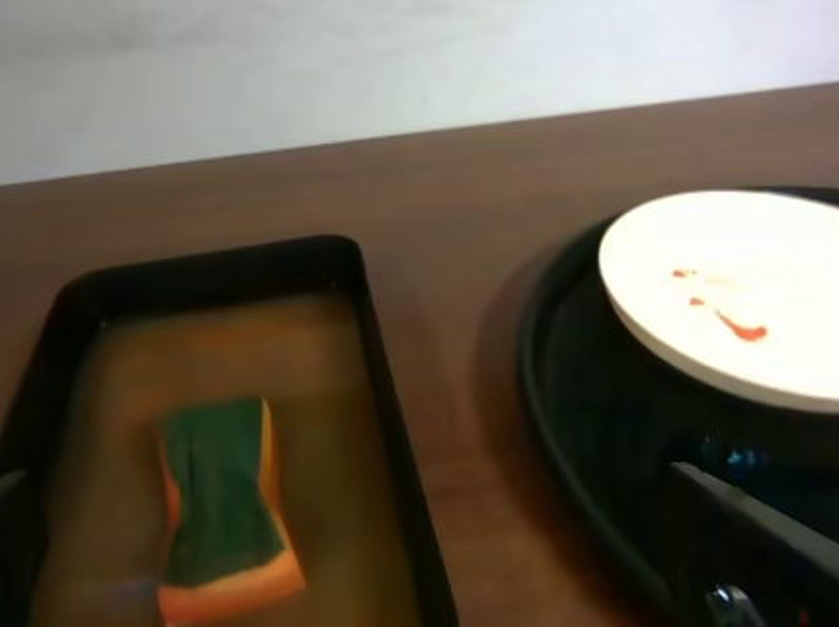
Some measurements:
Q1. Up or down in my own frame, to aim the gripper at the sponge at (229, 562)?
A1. down

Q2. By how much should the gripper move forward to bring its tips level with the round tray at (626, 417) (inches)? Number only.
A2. 7.0

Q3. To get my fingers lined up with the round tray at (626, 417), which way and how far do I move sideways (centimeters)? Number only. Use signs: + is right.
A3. +13.6

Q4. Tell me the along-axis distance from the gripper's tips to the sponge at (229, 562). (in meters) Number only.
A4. 0.099

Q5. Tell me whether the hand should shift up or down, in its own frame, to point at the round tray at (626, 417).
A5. down

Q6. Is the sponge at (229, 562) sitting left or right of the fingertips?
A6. left

